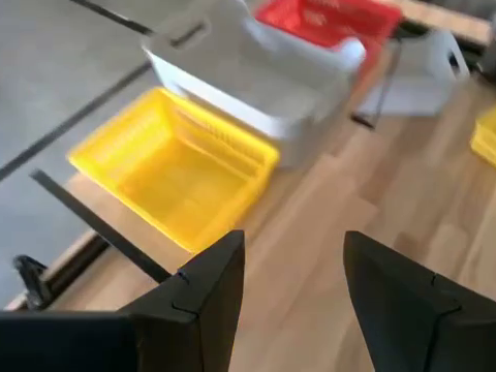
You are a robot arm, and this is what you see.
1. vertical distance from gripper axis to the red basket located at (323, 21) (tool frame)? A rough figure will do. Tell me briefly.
Looks like 12 centimetres up.
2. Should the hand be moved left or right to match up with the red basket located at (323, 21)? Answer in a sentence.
For the red basket located at (323, 21), it's right.
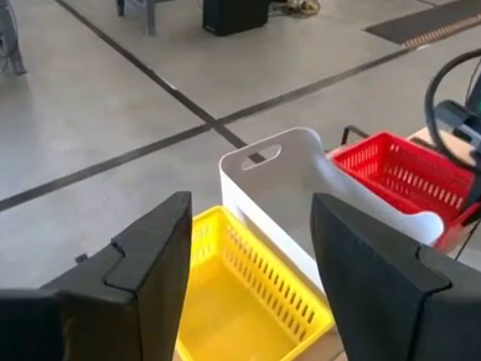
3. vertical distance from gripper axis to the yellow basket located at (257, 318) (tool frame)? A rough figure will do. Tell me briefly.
Looks like 22 centimetres down.
